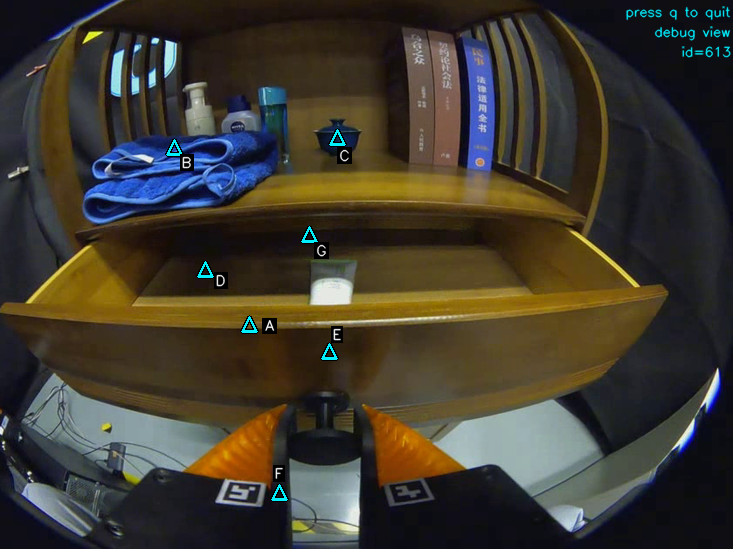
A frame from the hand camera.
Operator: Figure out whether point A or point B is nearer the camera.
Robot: point A
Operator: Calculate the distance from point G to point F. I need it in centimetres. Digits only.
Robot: 38.2
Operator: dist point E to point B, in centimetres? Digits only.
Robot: 28.6
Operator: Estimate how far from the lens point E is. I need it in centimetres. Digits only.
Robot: 11.4
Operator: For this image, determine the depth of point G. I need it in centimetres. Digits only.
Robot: 40.6
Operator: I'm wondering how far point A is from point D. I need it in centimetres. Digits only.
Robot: 27.4
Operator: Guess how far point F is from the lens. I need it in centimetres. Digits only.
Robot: 5.6
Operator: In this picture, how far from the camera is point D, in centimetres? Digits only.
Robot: 32.4
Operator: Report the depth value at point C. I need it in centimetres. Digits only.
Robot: 37.2
